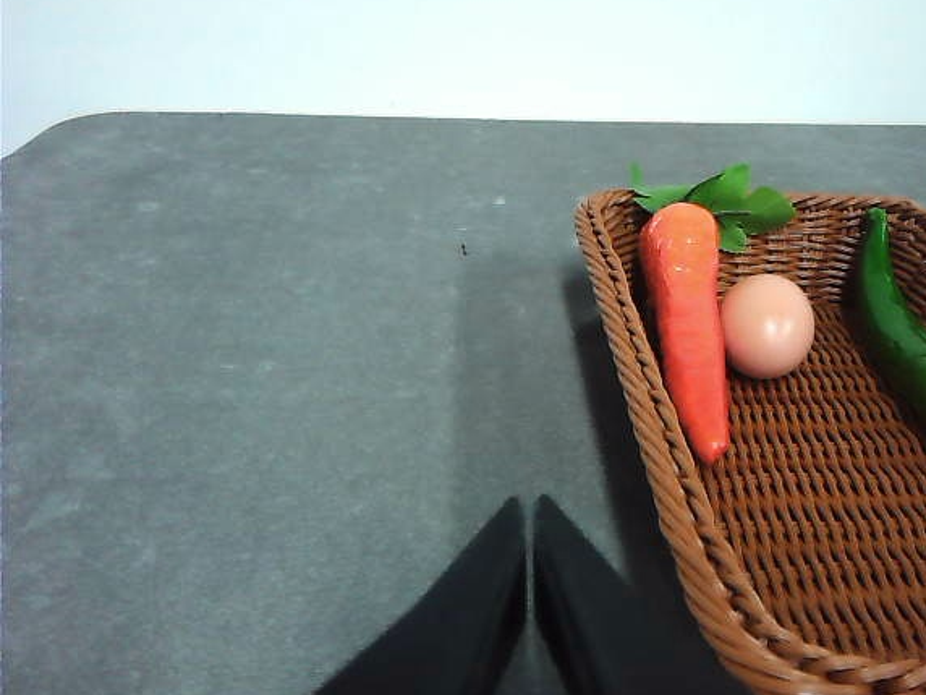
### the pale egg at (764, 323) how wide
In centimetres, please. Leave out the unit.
4.0

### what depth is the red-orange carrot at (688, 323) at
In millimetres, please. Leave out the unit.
322

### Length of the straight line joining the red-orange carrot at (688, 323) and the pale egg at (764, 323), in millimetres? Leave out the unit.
35

